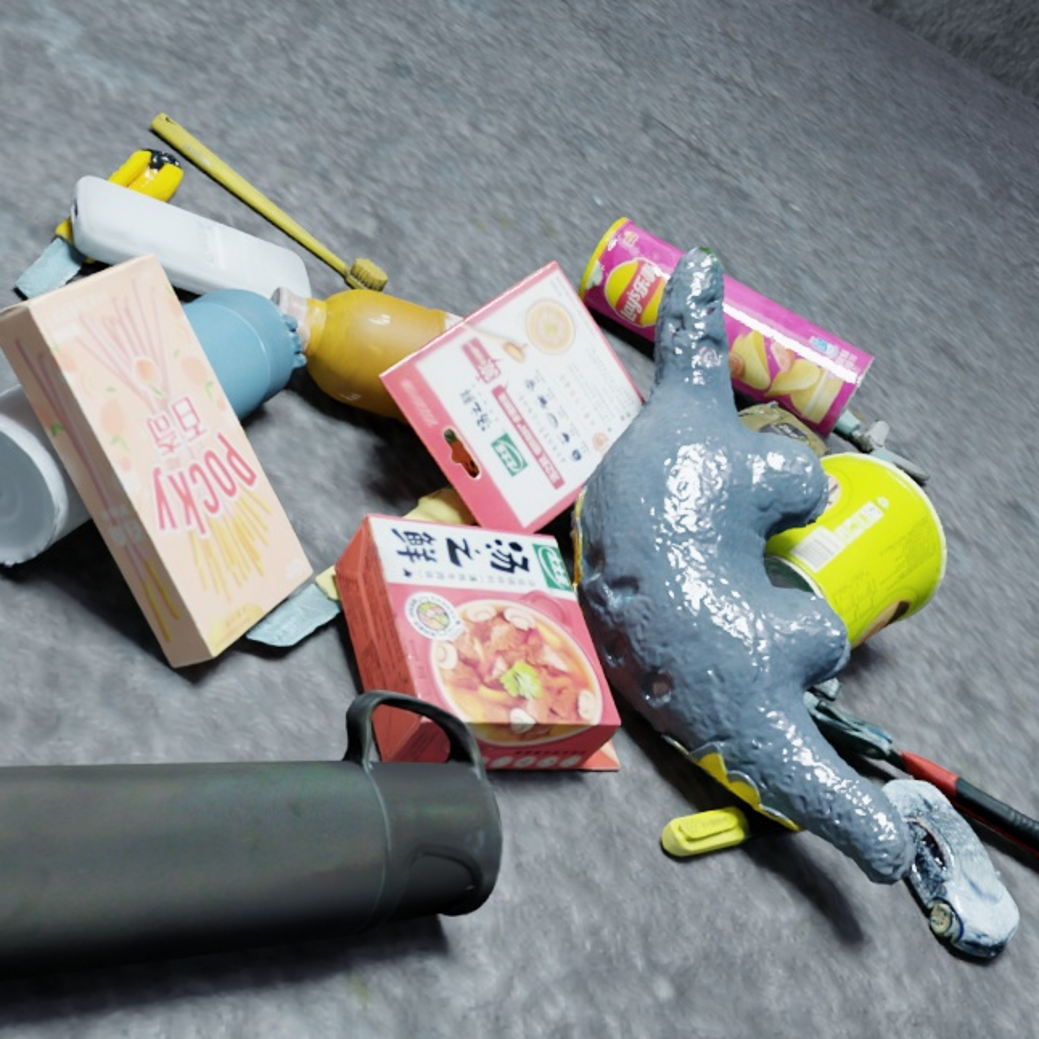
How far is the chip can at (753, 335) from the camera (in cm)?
107.2
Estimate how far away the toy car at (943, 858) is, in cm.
76.3
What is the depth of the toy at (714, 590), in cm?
75.3
